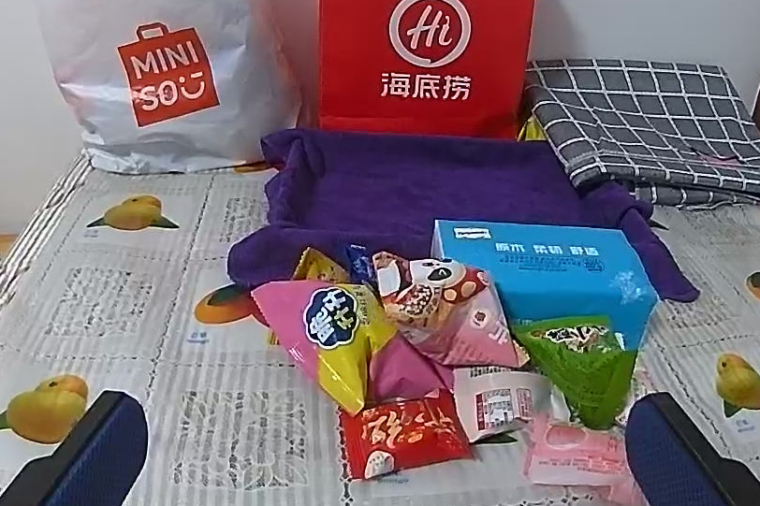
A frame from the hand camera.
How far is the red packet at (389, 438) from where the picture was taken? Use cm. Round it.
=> Approx. 30 centimetres.
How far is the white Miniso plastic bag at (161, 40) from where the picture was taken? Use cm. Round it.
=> Approx. 50 centimetres.
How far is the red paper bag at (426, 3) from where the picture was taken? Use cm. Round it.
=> Approx. 55 centimetres.
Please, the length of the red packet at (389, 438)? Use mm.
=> Approx. 65 millimetres.
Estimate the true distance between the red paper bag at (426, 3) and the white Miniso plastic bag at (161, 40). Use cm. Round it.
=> Approx. 26 centimetres.
